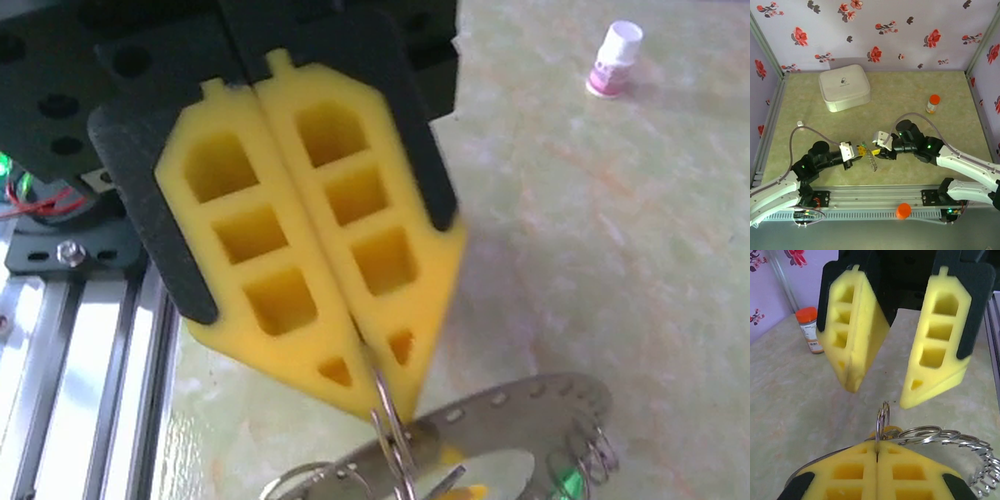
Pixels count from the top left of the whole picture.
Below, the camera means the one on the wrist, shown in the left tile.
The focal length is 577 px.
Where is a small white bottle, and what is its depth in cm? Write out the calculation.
Pixel: (613, 56)
Opposite edges: (596, 51), (632, 66)
Apparent size = √((632 - 596)² + (66 - 51)²) = 39 px
Actual size ≈ 3.0 cm
Distance from the camera = focal length · actual size / apparent size = 577 · 3.0 / 39 = 44.4 cm
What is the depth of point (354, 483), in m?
0.108
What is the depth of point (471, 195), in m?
0.389
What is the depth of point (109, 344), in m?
0.301
